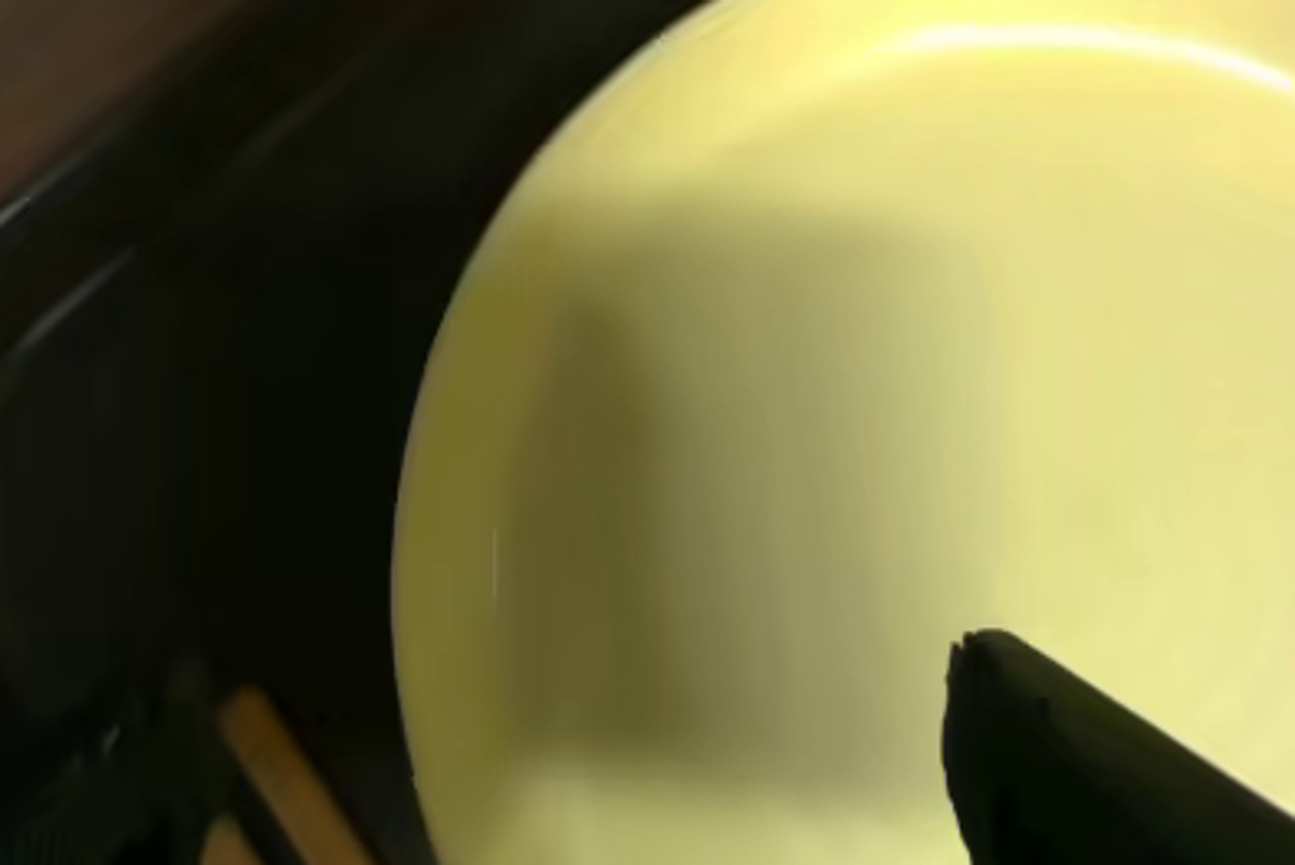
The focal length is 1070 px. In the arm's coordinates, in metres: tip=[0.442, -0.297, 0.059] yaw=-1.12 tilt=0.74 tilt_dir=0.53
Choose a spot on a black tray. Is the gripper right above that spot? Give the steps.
Black tray: at (113, 448)
Where the gripper would land: (582, 669)
Offset right in the image ≈ -0.074 m
Offset up in the image ≈ 0.031 m
Image right, in the arm's axes = (cos(yaw), sin(yaw)) = (cos(-1.12), sin(-1.12)) = (0.436, -0.900)
Image up, in the arm's axes = (-sin(yaw), cos(yaw)) = (0.900, 0.436)
Move = offset right × image right + offset up × image up = -0.074 × (0.436, -0.900) + 0.031 × (0.900, 0.436) = (-0.004, 0.080) m
Goal = tip + move = (0.442, -0.297) + (-0.004, 0.080) = (0.438, -0.217) m
Length of the move = √((-0.004)² + 0.080²) = 0.080 m
Lined up (within 0.02 m)? 0.080 ≥ 0.02, so no
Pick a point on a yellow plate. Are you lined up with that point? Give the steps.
Yellow plate: at (1027, 304)
Where the gripper would land: (582, 669)
Offset right in the image ≈ 0.066 m
Offset up in the image ≈ 0.052 m
Image right, in the arm's axes = (cos(yaw), sin(yaw)) = (cos(-1.12), sin(-1.12)) = (0.436, -0.900)
Image up, in the arm's axes = (-sin(yaw), cos(yaw)) = (0.900, 0.436)
Move = offset right × image right + offset up × image up = 0.066 × (0.436, -0.900) + 0.052 × (0.900, 0.436) = (0.076, -0.037) m
Goal = tip + move = (0.442, -0.297) + (0.076, -0.037) = (0.518, -0.334) m
Length of the move = √(0.076² + (-0.037)²) = 0.085 m
Lined up (within 0.02 m)? 0.085 ≥ 0.02, so no
